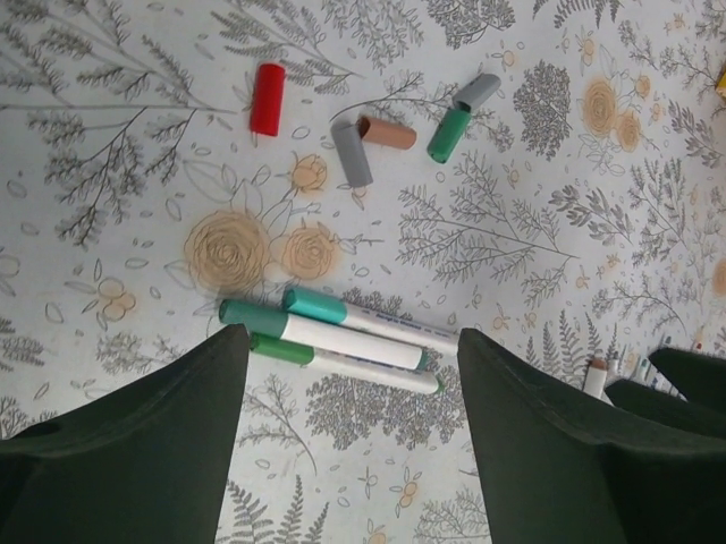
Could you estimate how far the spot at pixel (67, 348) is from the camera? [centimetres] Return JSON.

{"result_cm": 19.6}

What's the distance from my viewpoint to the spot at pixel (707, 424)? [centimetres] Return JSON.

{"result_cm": 20.1}

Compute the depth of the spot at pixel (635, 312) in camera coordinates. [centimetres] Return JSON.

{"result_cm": 41.1}

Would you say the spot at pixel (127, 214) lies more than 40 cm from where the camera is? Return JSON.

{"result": false}

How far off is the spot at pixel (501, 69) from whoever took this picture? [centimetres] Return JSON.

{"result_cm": 30.0}

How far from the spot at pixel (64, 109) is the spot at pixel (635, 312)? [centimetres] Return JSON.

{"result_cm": 42.4}

